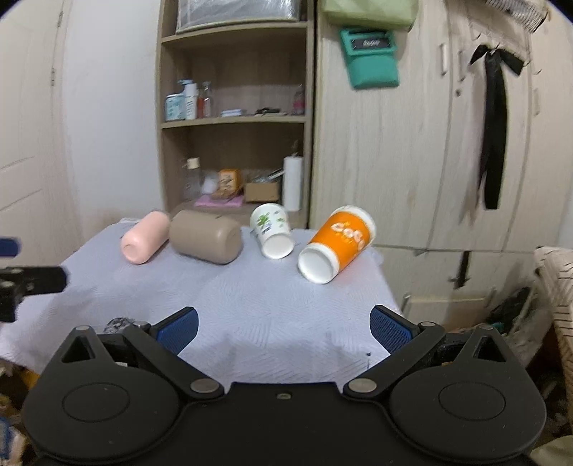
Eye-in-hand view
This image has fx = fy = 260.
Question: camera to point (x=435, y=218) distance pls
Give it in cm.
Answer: Roughly 72.6 cm.

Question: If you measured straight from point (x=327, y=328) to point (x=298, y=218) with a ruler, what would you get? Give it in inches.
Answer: Roughly 22.8 in.

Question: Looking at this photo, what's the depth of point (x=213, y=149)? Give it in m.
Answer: Roughly 1.018 m.

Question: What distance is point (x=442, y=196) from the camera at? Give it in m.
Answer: Roughly 0.692 m.

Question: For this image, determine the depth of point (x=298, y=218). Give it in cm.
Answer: Roughly 84.8 cm.

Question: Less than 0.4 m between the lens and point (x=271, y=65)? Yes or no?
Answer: No.

